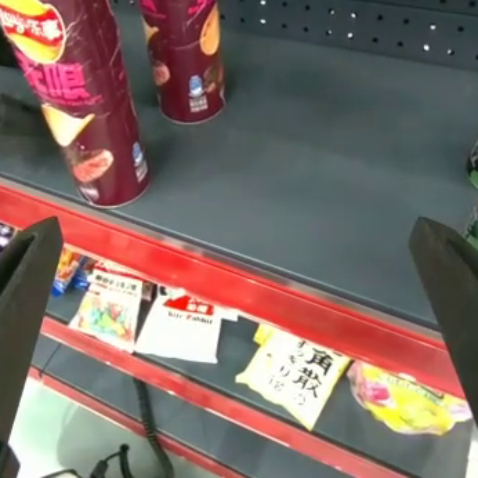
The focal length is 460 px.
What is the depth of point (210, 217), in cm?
37.6
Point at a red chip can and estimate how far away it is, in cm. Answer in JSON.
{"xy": [64, 35], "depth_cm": 26.3}
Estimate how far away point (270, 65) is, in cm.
49.0
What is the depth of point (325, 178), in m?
0.388
